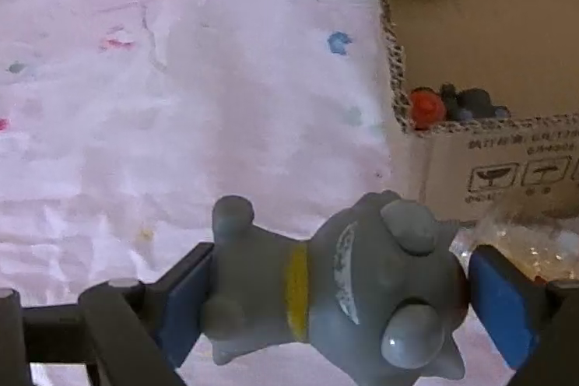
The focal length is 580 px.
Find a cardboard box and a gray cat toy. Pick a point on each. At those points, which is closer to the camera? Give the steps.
Cardboard box: pixel (529, 24), depth ≈ 34.1 cm
Gray cat toy: pixel (373, 292), depth ≈ 12.8 cm
Comparison: 12.8 < 34.1
Closer to the camera: gray cat toy
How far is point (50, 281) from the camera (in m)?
0.248
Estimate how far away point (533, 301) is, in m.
0.104
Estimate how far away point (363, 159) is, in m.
0.296
